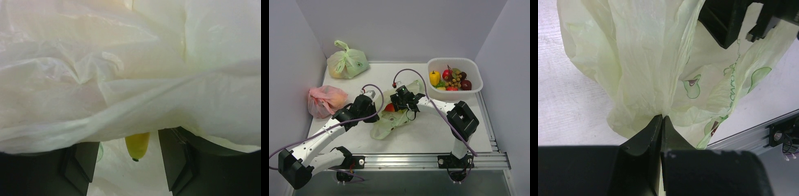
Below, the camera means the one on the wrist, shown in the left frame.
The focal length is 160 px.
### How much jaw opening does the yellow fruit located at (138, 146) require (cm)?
2.2 cm

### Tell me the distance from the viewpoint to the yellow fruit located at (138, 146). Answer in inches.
6.4 in

